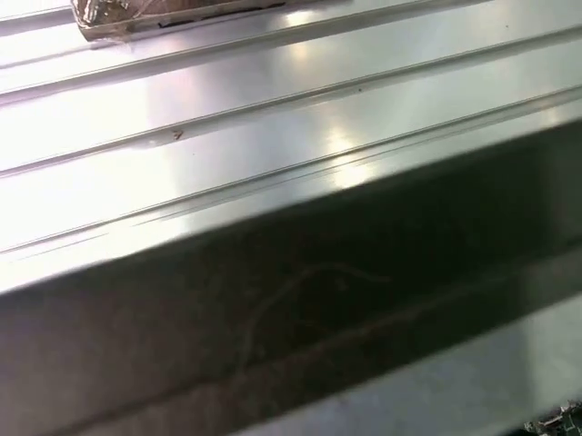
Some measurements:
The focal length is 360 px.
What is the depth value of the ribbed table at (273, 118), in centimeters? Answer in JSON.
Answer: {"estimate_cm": 20.9}
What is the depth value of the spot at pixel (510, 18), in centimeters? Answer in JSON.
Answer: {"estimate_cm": 24.0}
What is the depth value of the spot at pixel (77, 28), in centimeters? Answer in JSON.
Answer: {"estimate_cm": 19.6}
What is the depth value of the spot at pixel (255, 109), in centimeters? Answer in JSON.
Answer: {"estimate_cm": 20.8}
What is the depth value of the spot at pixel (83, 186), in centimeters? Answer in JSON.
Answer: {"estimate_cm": 18.7}
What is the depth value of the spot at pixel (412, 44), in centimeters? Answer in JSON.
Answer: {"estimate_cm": 22.5}
